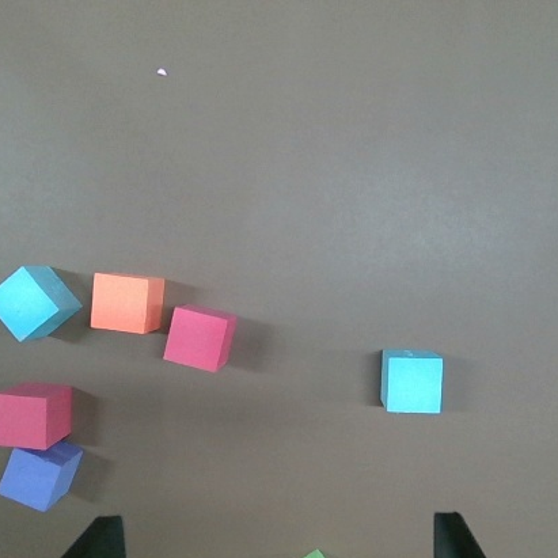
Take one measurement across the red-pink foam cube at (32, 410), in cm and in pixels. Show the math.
Real size: about 7.8 cm
Opposite edges: (32, 383), (32, 448)
Apparent size = 448 - 383 = 65 px
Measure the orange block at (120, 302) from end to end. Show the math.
Real size: about 7.3 cm
Opposite edges: (93, 300), (162, 306)
Apparent size = sqrt((162 - 93)^2 + (306 - 300)^2) = 69 px
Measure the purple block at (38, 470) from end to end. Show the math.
Real size: about 7.3 cm
Opposite edges: (10, 460), (71, 483)
Apparent size = sqrt((71 - 10)^2 + (483 - 460)^2) = 65 px
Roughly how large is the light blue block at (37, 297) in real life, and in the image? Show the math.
Real size: about 7.5 cm
Opposite edges: (6, 324), (60, 279)
Apparent size = sqrt((60 - 6)^2 + (324 - 279)^2) = 70 px
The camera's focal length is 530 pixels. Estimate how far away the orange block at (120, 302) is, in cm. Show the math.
Distance = focal length * real size / apparent size = 530 * 7.3 / 69 = 56.1 cm
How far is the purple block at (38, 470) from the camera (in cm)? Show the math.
Distance = focal length * real size / apparent size = 530 * 7.3 / 65 = 59.5 cm
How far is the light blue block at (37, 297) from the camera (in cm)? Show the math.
Distance = focal length * real size / apparent size = 530 * 7.5 / 70 = 56.8 cm
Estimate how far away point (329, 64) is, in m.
0.58
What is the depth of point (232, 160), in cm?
59.8
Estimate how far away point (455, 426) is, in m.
0.63
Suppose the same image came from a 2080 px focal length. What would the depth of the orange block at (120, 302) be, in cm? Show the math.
Distance = focal length * real size / apparent size = 2080 * 7.3 / 69 = 220.1 cm
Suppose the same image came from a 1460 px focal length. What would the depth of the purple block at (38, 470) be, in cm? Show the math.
Distance = focal length * real size / apparent size = 1460 * 7.3 / 65 = 164.0 cm
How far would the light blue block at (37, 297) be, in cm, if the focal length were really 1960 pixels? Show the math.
Distance = focal length * real size / apparent size = 1960 * 7.5 / 70 = 210.0 cm
